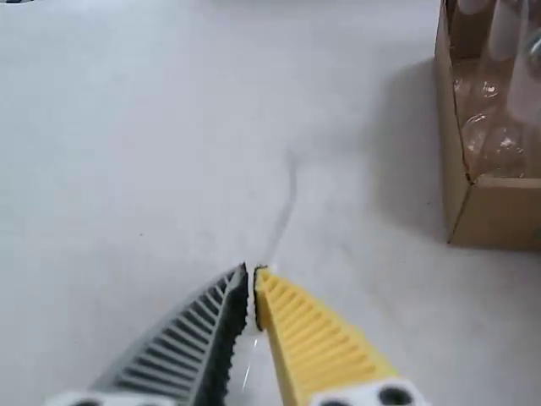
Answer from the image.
### Of the two, pixel (x=300, y=106) and pixel (x=118, y=94), which one is farther back? Reply in plain English.
Of pixel (x=300, y=106) and pixel (x=118, y=94), the one sitting further away is pixel (x=118, y=94).

### does the camera sit more than 18 inches from pixel (x=215, y=128)
No

### Between pixel (x=437, y=49) and pixel (x=483, y=377), which is further from where the shot was taken? Reply in plain English.
Measured from the camera, the farther of pixel (x=483, y=377) and pixel (x=437, y=49) is pixel (x=437, y=49).

### For my depth test, please say which of pixel (x=330, y=127) and pixel (x=395, y=270) is the farther object. Reply in plain English.
Of pixel (x=330, y=127) and pixel (x=395, y=270), the one farther from the camera is pixel (x=330, y=127).

### Can you estimate how far pixel (x=483, y=377) is from pixel (x=300, y=106)? (Unit: inches) Reply in plain English.
As the crow flies, pixel (x=300, y=106) to pixel (x=483, y=377) is 8 inches.

